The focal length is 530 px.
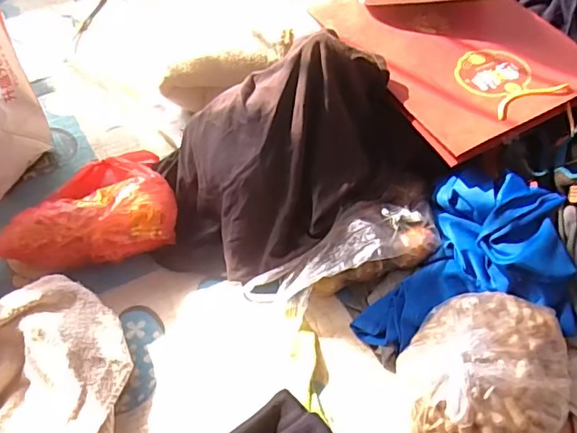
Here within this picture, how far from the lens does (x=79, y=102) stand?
96.5cm

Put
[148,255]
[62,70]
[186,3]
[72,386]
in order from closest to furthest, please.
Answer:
[72,386] < [148,255] < [62,70] < [186,3]

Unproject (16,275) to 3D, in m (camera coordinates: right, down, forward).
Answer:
(-0.376, 0.082, 0.737)

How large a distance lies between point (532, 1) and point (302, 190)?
557 mm

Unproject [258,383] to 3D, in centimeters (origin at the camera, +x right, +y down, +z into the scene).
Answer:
(-3.6, 20.2, 64.3)

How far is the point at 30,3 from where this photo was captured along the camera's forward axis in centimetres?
119.5

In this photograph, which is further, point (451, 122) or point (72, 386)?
point (451, 122)

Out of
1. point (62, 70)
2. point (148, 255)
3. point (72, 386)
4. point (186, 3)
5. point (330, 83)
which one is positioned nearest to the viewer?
point (72, 386)

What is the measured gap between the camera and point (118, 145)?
2.960 ft

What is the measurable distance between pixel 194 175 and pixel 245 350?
252 mm

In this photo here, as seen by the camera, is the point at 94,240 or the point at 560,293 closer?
the point at 560,293

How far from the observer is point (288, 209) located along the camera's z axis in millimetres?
672

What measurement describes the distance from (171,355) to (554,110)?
606 mm

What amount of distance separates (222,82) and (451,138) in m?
0.374

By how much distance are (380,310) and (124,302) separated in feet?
1.121

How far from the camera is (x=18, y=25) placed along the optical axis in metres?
1.120

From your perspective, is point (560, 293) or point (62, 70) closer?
point (560, 293)

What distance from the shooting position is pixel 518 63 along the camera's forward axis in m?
0.768

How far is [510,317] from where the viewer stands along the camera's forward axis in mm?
586

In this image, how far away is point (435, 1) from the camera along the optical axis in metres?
0.785

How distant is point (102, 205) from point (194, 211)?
0.411ft

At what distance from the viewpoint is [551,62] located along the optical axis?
30.75 inches

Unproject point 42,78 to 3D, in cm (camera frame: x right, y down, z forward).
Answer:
(-46.5, -26.0, 100.5)
